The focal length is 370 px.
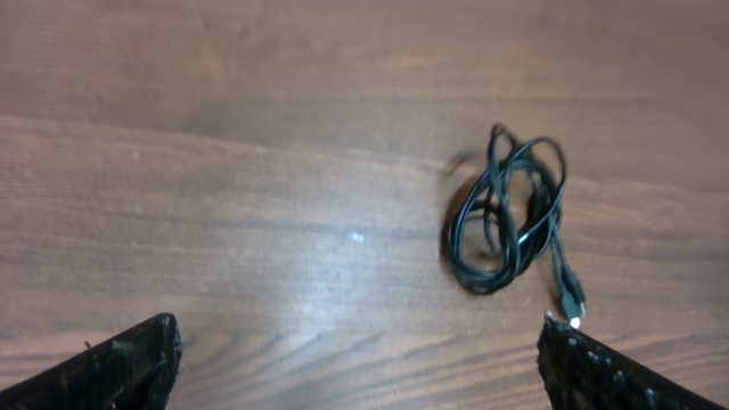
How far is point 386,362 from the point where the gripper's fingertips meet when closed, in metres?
0.225

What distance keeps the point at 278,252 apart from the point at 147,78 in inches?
7.57

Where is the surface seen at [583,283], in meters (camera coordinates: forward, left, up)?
(0.364, -0.216, -0.077)

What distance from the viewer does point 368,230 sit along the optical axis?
12.92 inches

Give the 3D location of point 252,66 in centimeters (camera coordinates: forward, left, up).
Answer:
(34.7, 10.7, 13.1)

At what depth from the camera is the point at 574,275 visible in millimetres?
365

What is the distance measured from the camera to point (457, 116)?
15.19 inches

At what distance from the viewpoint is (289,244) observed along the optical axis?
1.012 ft

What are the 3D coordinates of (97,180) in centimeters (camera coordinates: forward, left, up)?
(28.8, 21.1, 2.0)

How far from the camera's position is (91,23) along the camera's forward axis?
12.74 inches

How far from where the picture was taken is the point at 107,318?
0.264 metres

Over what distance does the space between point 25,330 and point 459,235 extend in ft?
1.083

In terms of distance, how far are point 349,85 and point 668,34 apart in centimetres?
47.8

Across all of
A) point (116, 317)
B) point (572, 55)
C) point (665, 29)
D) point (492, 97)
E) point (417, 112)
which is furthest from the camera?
point (665, 29)

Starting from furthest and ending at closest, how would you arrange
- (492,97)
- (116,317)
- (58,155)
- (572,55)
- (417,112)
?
(572,55) > (492,97) > (417,112) > (58,155) > (116,317)

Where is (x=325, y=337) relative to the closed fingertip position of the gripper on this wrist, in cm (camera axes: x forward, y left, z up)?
(19.9, 3.1, -7.1)

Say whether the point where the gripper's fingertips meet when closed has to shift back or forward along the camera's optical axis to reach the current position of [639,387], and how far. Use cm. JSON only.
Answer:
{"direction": "back", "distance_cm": 3.3}

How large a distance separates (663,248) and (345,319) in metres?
0.358

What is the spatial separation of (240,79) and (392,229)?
197 millimetres

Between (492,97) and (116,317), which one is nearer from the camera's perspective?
(116,317)

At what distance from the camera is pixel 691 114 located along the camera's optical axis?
1.560ft

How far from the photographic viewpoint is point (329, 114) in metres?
0.352

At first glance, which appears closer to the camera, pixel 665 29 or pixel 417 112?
pixel 417 112

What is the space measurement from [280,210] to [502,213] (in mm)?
183

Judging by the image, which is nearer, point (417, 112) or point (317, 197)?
point (317, 197)

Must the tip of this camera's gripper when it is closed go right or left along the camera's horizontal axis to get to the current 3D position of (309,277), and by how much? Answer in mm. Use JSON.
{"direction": "left", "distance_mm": 45}

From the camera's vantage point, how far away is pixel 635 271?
1.256 ft
